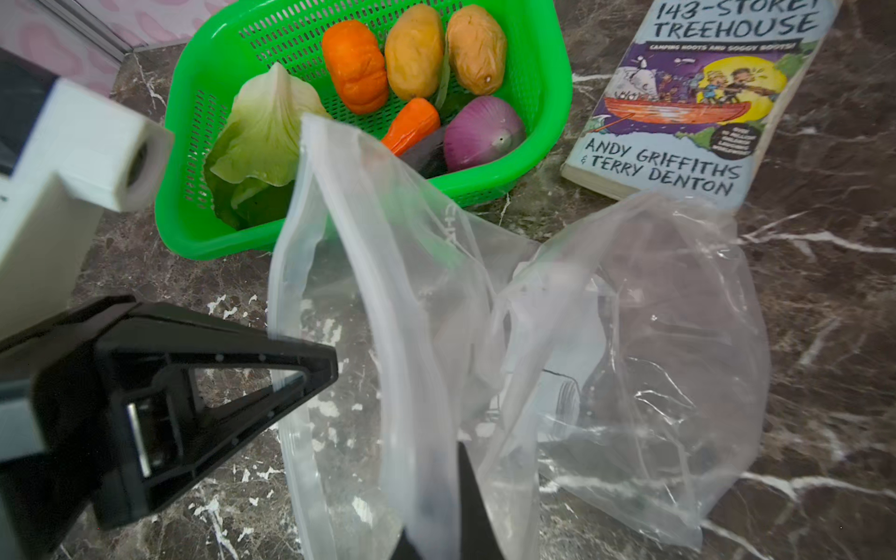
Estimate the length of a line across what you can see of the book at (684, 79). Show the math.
Actual size ~ 13.2 cm
Endpoints: (626, 50), (776, 125)
Size in pixels = sqrt((776 - 626)**2 + (125 - 50)**2) = 168 px
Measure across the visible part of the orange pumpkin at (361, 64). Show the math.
Actual size ~ 5.5 cm
Endpoints: (331, 77), (383, 56)
Size in pixels = sqrt((383 - 331)**2 + (77 - 56)**2) = 56 px
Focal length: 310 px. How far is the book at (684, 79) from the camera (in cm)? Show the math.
Distance = focal length * actual size / size in pixels = 310 * 13.2 / 168 = 24.4 cm
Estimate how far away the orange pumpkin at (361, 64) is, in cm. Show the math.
Distance = focal length * actual size / size in pixels = 310 * 5.5 / 56 = 30.4 cm
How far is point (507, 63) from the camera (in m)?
0.324
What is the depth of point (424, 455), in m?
0.075
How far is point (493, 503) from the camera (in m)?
0.207
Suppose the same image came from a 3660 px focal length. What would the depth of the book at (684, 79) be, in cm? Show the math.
Distance = focal length * actual size / size in pixels = 3660 * 13.2 / 168 = 287.6 cm
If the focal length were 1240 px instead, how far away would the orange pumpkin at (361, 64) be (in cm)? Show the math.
Distance = focal length * actual size / size in pixels = 1240 * 5.5 / 56 = 121.8 cm
